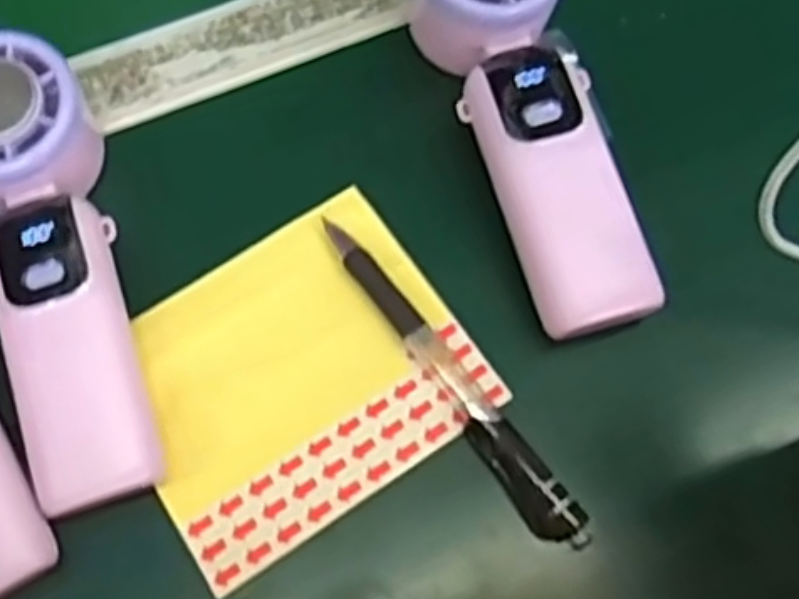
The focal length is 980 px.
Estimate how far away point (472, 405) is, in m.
0.339
